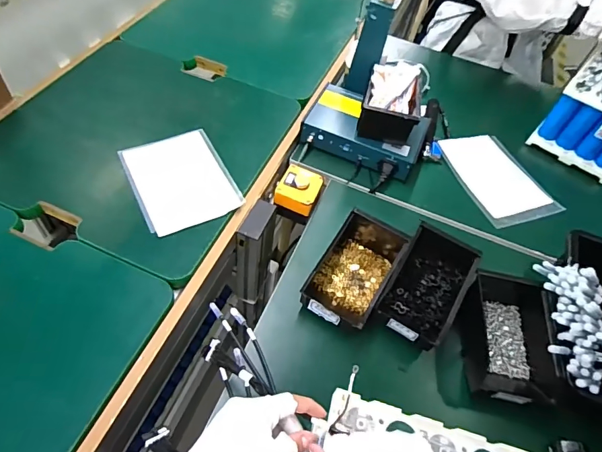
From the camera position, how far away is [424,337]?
1.954 ft

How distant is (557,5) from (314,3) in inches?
39.81

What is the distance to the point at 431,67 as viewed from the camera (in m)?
1.16

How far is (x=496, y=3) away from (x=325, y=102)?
42.9 cm

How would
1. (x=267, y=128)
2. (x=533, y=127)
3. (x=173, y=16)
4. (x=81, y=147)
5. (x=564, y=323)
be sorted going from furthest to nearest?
(x=173, y=16)
(x=533, y=127)
(x=267, y=128)
(x=81, y=147)
(x=564, y=323)

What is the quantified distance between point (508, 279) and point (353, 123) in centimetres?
38.4

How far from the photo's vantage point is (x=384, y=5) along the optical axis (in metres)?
0.82

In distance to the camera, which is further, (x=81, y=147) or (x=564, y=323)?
(x=81, y=147)

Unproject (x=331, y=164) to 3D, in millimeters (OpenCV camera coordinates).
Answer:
(59, -120, 818)

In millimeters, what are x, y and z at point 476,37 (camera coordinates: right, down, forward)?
(443, -478, 1090)

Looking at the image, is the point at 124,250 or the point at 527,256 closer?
the point at 124,250

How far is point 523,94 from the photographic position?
1000 mm

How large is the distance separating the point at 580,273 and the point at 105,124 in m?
0.80

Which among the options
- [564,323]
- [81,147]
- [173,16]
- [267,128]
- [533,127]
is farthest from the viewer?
[173,16]

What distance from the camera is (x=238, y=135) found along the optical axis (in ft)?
2.60

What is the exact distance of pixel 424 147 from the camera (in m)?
0.86

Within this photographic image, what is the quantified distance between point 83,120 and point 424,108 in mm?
720

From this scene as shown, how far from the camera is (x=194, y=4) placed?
1.21m

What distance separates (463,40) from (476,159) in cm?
40.8

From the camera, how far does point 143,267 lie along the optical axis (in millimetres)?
611

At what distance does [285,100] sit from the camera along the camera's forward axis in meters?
0.84

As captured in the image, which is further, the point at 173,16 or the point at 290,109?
the point at 173,16

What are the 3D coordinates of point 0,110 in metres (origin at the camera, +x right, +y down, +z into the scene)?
(-0.543, -0.209, 0.712)
